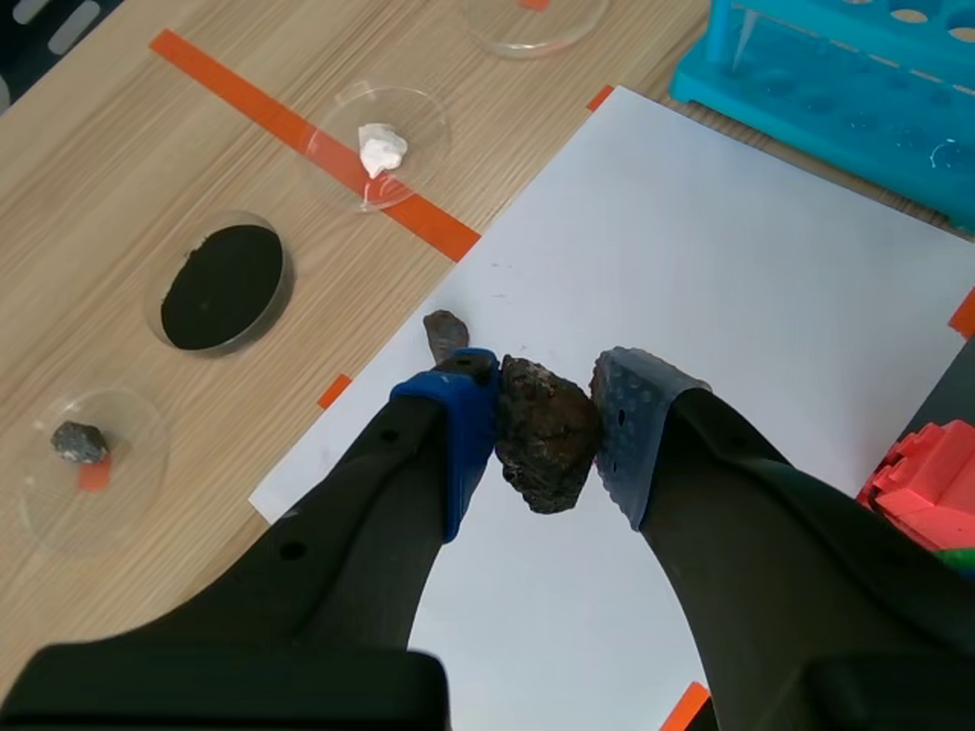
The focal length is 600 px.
### Hey, quick question: would the dark mineral be narrow enough for the gripper if the fingers open to 40 mm?
(A) No
(B) Yes
B

### What is the depth of the smaller stone relative to the dark mineral, as seen from the camera: closer or farther?
(A) farther
(B) closer
A

